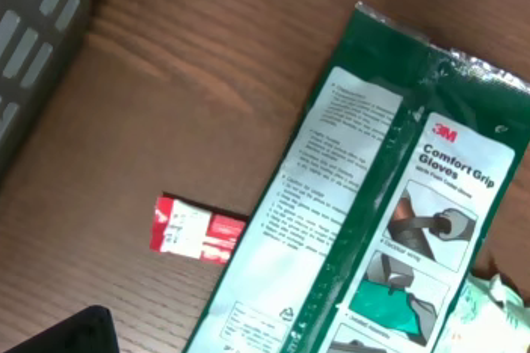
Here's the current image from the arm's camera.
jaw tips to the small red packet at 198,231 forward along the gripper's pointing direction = 18.3 cm
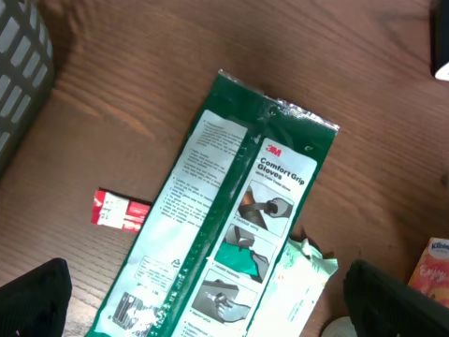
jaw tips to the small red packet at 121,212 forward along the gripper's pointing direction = 18.3 cm
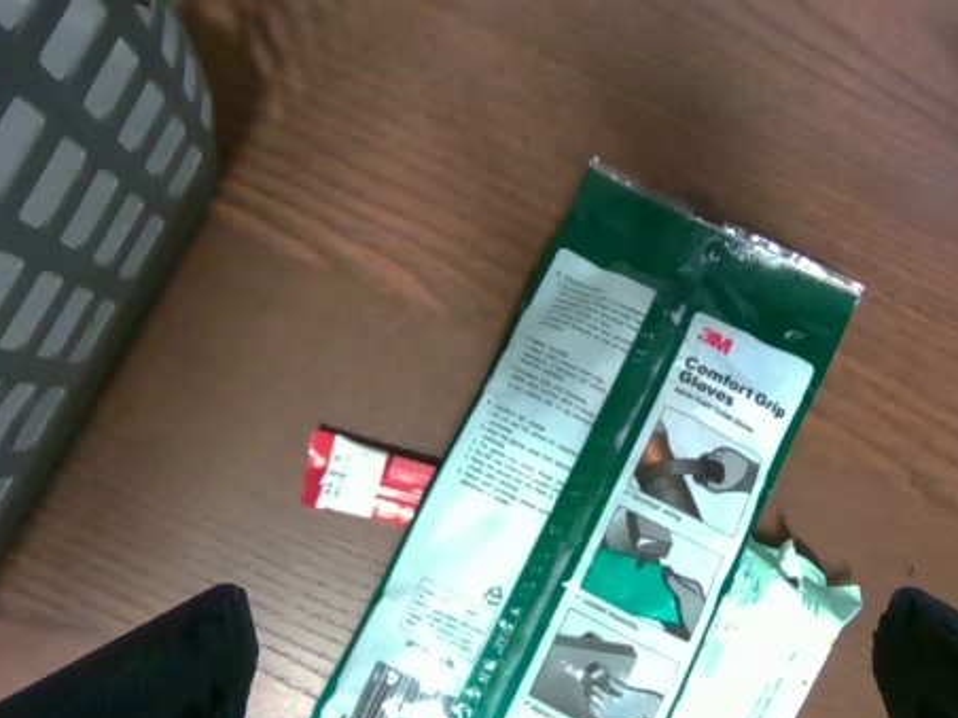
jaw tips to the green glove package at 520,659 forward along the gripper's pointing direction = 13.3 cm
